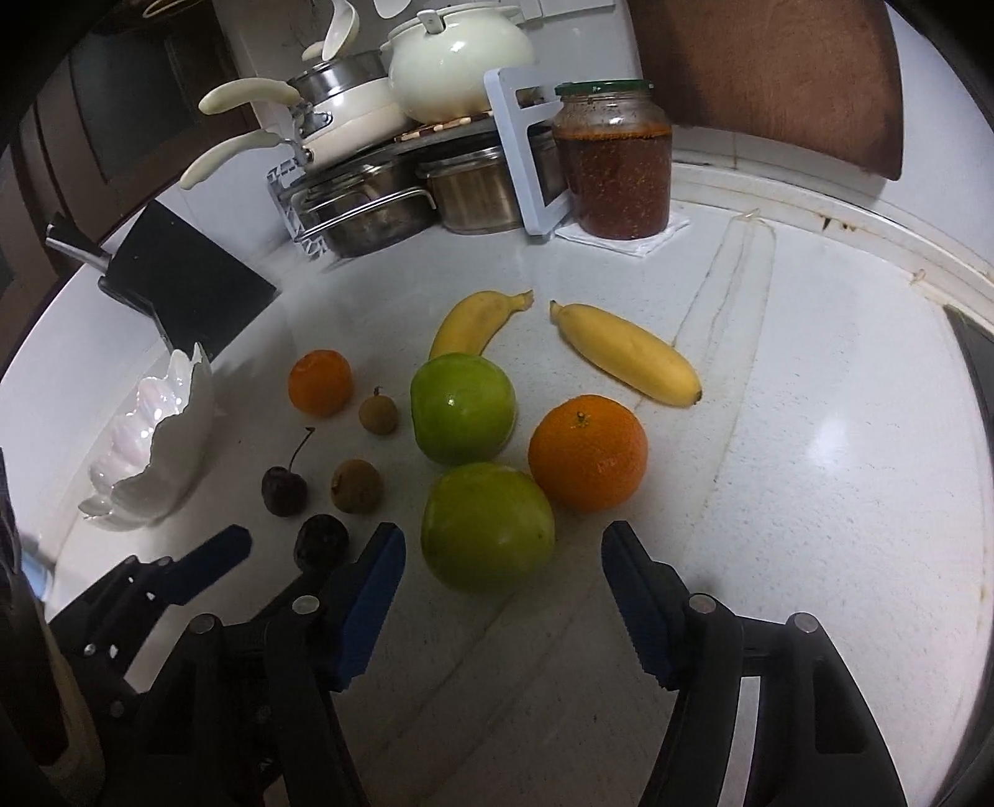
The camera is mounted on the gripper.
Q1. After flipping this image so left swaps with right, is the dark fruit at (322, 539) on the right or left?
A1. right

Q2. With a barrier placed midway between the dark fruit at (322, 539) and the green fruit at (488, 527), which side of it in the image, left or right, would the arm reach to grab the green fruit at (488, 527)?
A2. right

